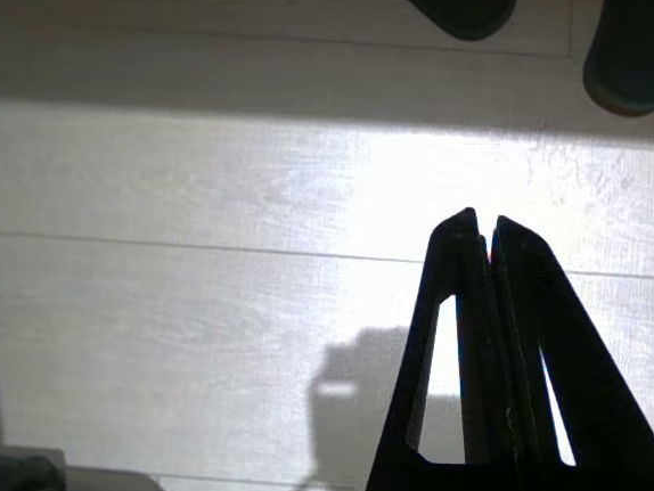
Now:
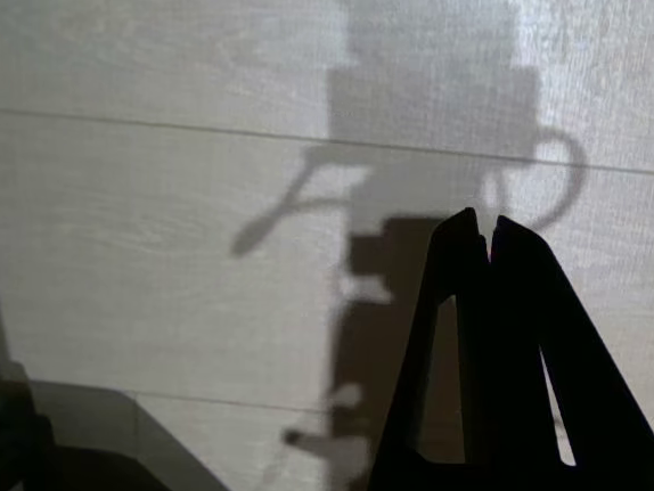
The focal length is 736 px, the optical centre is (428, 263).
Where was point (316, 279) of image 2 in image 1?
[319, 366]
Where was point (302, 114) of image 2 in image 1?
[314, 236]
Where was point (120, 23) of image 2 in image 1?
[185, 176]
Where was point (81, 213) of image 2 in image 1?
[135, 316]
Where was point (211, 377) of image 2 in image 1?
[226, 457]
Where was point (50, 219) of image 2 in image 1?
[109, 322]
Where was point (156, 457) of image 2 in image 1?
out of view
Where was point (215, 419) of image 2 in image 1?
out of view
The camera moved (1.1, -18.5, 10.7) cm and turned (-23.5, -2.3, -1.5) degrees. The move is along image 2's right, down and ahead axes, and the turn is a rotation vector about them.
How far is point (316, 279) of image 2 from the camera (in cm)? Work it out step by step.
Same point in image 1: (319, 366)
Lens distortion: small
Without the rotation = (319, 366) rotated by (23.5, 2.3, 1.5) degrees = (348, 56)
Shift in y = 56 - 279 = -223 px
Pixels from centre = 56 - 263 = -207 px
Depth = (focal length * move down - pixels from centre * move ahead) / shift = (736 * (-18.5) - (-207) * 10.7) / (-223) = (-13616 - (-2214.9)) / (-223) = -11401.1 / (-223) = 51.1 cm
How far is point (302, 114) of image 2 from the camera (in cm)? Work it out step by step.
Same point in image 1: (314, 236)
Lens distortion: small
Without the rotation = (314, 236) rotated by (23.5, 2.3, 1.5) degrees = (339, -92)
Shift in y = -92 - 114 = -206 px
Pixels from centre = -92 - 263 = -355 px
Depth = (focal length * move down - pixels from centre * move ahead) / shift = (736 * (-18.5) - (-355) * 10.7) / (-206) = (-13616 - (-3798.5)) / (-206) = -9817.5 / (-206) = 47.7 cm
